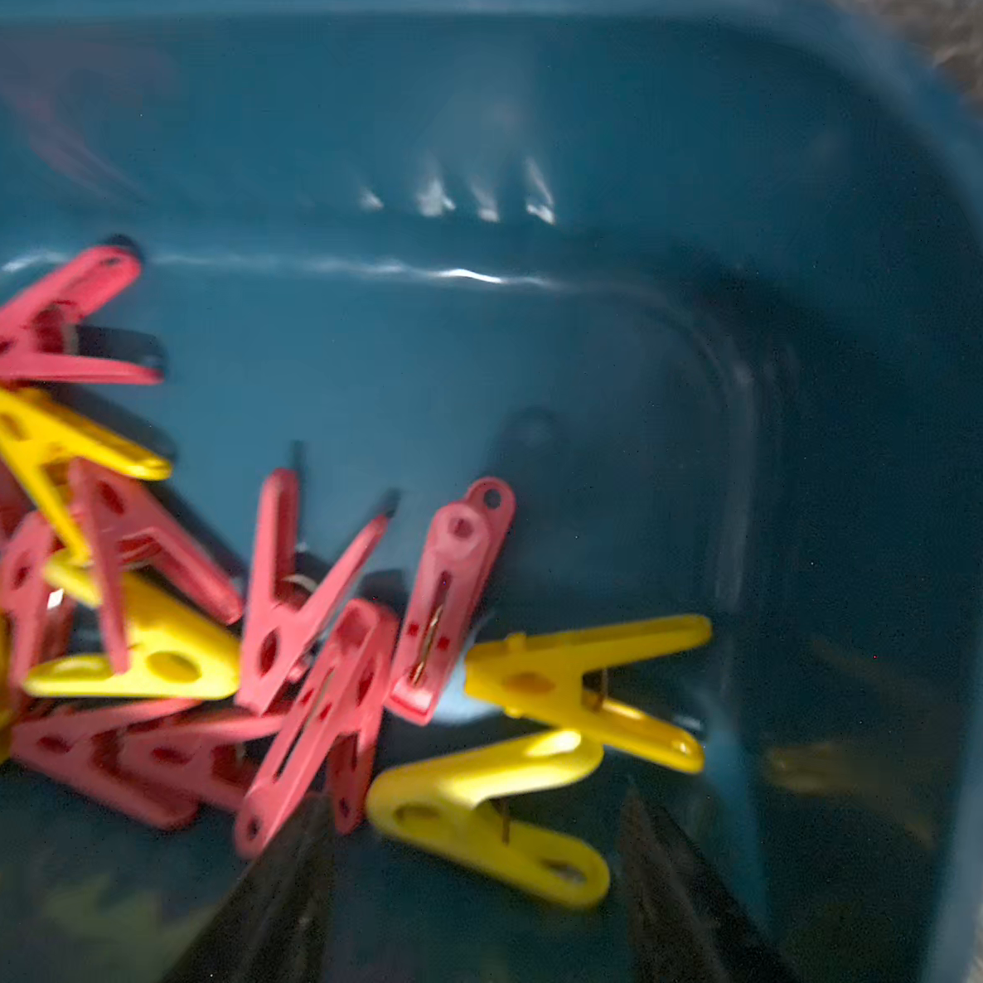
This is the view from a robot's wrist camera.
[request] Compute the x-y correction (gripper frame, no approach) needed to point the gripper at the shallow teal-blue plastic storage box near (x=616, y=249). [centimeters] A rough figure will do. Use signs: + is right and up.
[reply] (3, 8)
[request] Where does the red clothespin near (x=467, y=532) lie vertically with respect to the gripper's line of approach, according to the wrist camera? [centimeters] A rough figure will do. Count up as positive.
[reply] 3
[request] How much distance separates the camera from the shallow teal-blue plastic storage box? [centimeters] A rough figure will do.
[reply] 11
